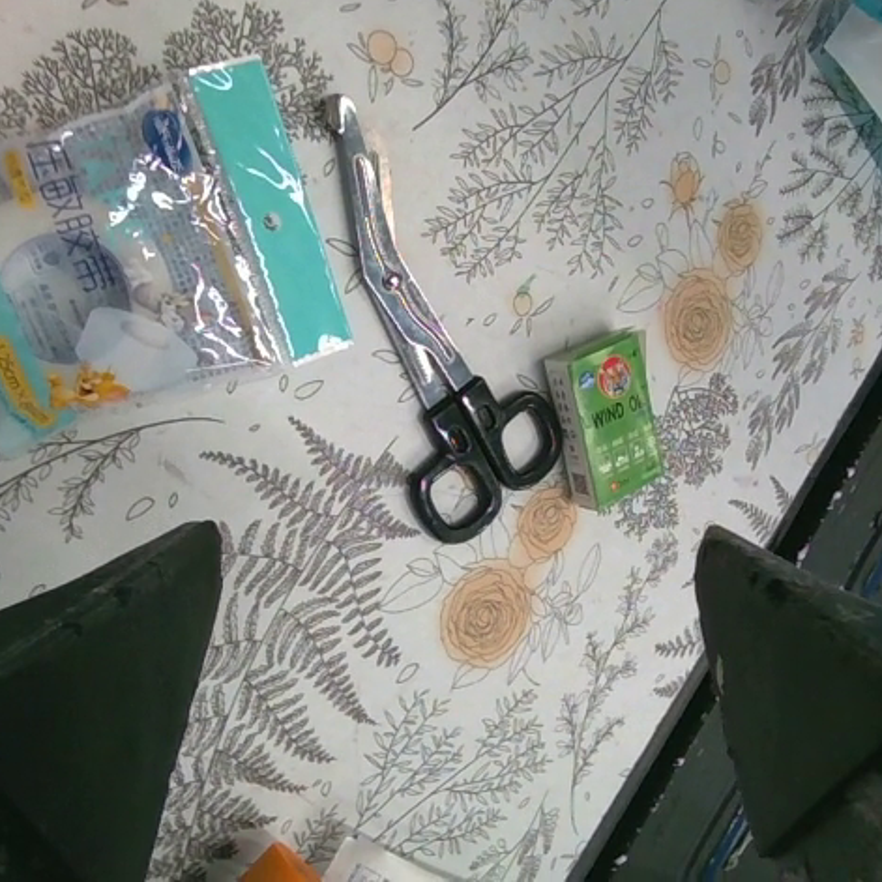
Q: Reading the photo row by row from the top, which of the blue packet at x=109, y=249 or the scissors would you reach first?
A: the blue packet
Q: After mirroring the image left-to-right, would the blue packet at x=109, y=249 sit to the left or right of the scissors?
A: right
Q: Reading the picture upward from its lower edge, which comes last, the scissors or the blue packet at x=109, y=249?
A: the blue packet
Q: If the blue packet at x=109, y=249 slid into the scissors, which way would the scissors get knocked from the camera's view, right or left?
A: right
